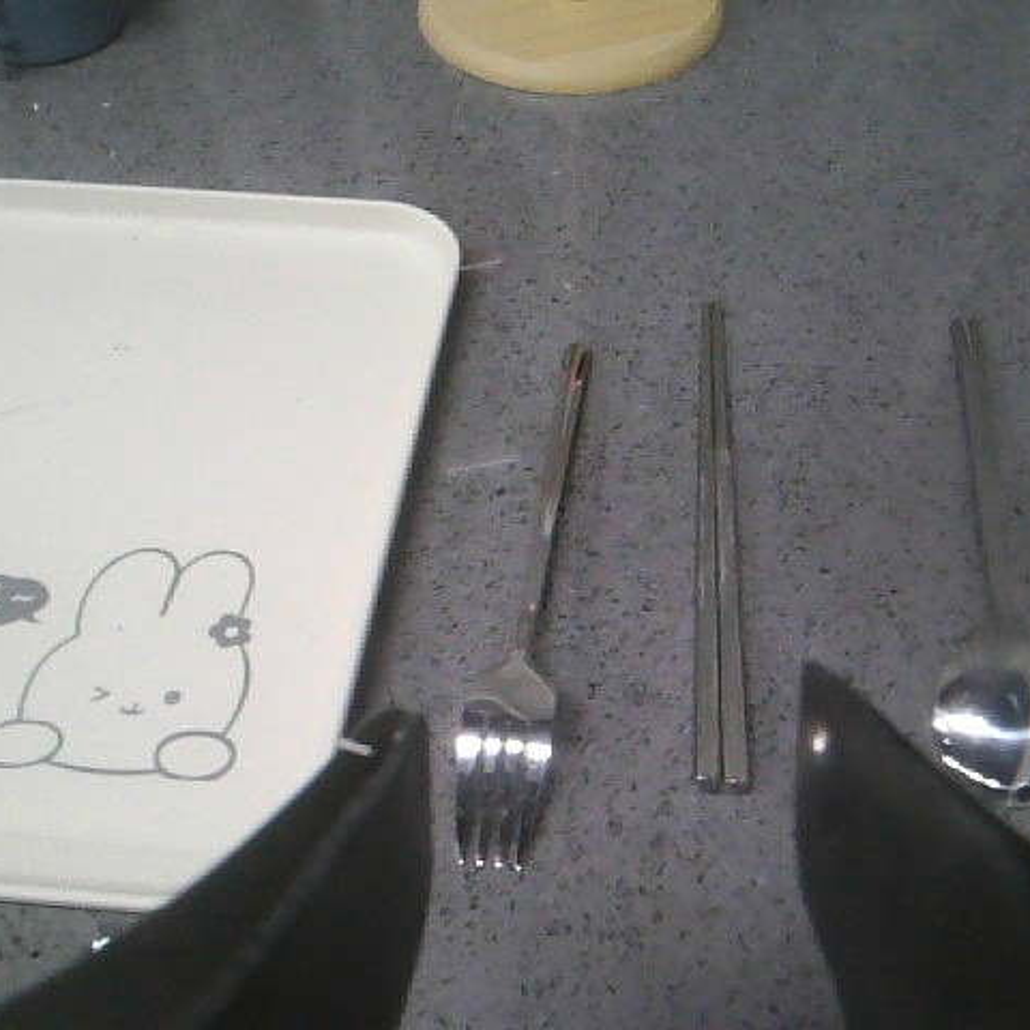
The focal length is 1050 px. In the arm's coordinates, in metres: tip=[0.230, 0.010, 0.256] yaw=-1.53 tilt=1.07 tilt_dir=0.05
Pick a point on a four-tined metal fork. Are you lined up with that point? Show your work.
Four-tined metal fork: at (524, 687)
Spot straight below the gripper: below the image
Offset right in the image ~ -0.028 m
Offset up in the image ~ 0.092 m
Image right, in the arm's axes = (cos(yaw), sin(yaw)) = (cos(-1.53), sin(-1.53)) = (0.041, -0.999)
Image up, in the arm's axes = (-sin(yaw), cos(yaw)) = (0.999, 0.041)
Move = offset right * image right + offset up * image up = -0.028 * (0.041, -0.999) + 0.092 * (0.999, 0.041) = (0.091, 0.032) m
Target = tip + move = (0.230, 0.010) + (0.091, 0.032) = (0.321, 0.042) m
Distance to move = sqrt(0.091**2 + 0.032**2) = 0.096 m
Lined up (within 0.02 m)? 0.096 >= 0.02, so no
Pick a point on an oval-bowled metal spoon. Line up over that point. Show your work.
Oval-bowled metal spoon: at (996, 646)
Spot straight below the gripper: below the image
Offset right in the image ~ 0.102 m
Offset up in the image ~ 0.107 m
Image right, in the arm's axes = (cos(yaw), sin(yaw)) = (cos(-1.53), sin(-1.53)) = (0.041, -0.999)
Image up, in the arm's axes = (-sin(yaw), cos(yaw)) = (0.999, 0.041)
Move = offset right * image right + offset up * image up = 0.102 * (0.041, -0.999) + 0.107 * (0.999, 0.041) = (0.111, -0.098) m
Target = tip + move = (0.230, 0.010) + (0.111, -0.098) = (0.341, -0.088) m
Distance to move = sqrt(0.111**2 + (-0.098)**2) = 0.148 m
Lined up already (within 0.02 m)? 0.148 >= 0.02, so no
